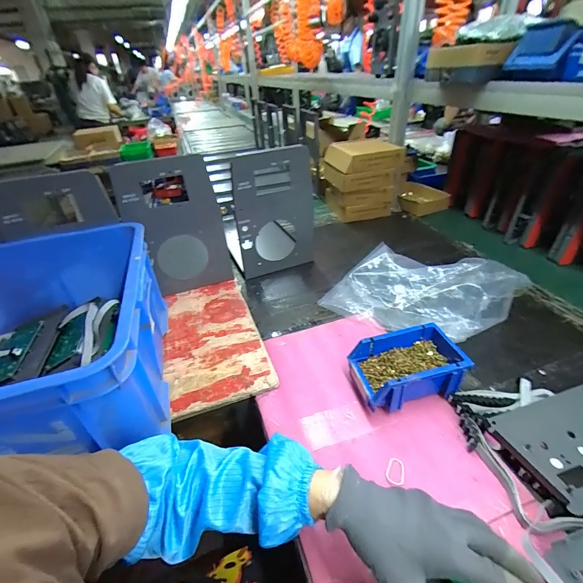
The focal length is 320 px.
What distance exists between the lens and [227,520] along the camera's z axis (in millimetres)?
314

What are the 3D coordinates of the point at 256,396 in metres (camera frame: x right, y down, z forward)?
(-0.058, 0.177, 0.532)

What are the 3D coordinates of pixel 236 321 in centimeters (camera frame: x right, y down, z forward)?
(-11.7, 6.5, 67.6)

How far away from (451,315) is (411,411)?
22.5cm

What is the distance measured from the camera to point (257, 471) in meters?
0.326

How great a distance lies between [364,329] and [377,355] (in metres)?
0.111

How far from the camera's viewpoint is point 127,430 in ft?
1.343

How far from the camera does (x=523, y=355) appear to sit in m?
0.574

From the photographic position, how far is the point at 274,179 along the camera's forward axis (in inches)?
28.57

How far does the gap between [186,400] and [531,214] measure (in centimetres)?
96.4

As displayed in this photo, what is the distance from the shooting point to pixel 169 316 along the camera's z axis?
2.356 ft

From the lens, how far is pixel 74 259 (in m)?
0.642

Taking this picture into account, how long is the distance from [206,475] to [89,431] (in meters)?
0.148

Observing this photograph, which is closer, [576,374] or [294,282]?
[576,374]

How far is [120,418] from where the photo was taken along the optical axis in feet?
1.303

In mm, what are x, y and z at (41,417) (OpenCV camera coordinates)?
(-262, 132, 332)

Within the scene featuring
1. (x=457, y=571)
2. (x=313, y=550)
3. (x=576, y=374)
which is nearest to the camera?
(x=457, y=571)

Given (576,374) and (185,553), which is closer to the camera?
(185,553)

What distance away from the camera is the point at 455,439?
1.472 feet

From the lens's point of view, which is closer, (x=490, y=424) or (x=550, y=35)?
(x=490, y=424)

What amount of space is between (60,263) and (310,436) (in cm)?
58.9

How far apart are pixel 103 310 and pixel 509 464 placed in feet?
2.259

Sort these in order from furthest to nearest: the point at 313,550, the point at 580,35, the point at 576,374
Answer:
the point at 580,35 > the point at 576,374 > the point at 313,550
